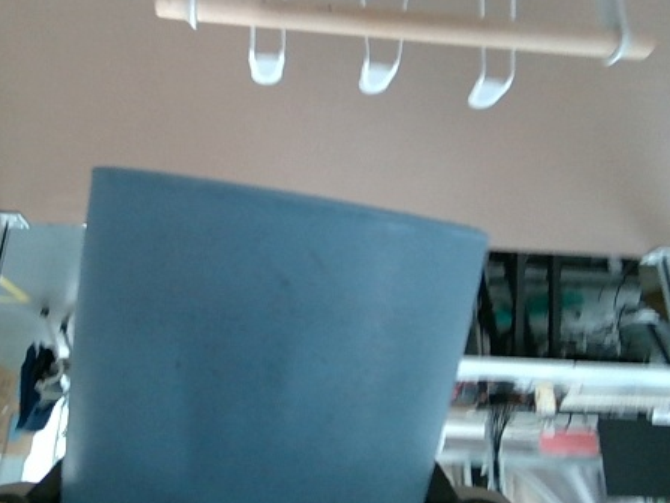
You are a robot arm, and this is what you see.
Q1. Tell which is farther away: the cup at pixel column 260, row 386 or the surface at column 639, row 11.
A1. The surface at column 639, row 11.

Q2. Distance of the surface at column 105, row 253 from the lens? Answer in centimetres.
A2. 8.5 centimetres.

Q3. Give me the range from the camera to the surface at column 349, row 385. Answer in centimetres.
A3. 8.5 centimetres.

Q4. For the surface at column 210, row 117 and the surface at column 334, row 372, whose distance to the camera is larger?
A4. The surface at column 210, row 117.

